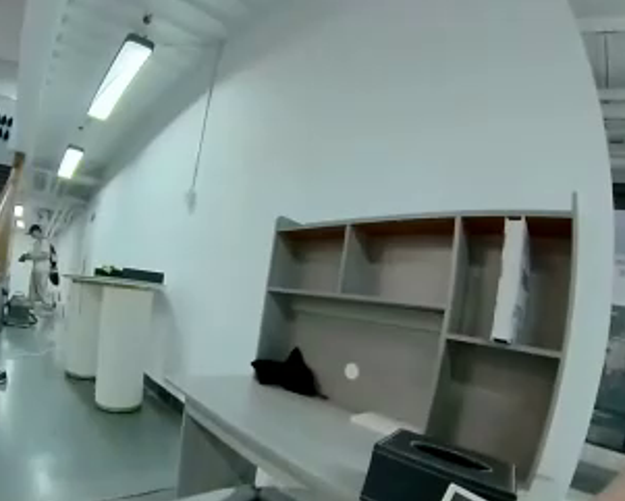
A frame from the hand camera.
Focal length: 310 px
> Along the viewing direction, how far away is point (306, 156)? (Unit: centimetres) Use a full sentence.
Point (306, 156) sits 134.8 centimetres from the camera.
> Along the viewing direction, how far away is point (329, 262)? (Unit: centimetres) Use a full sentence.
Point (329, 262) sits 113.5 centimetres from the camera.
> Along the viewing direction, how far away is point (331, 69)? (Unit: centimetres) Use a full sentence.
Point (331, 69) sits 135.9 centimetres from the camera.
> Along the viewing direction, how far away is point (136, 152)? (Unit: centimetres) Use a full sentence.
Point (136, 152) sits 312.2 centimetres from the camera.
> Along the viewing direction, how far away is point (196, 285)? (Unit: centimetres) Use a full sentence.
Point (196, 285) sits 173.6 centimetres from the camera.
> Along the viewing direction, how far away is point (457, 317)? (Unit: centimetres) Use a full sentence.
Point (457, 317) sits 75.8 centimetres from the camera.
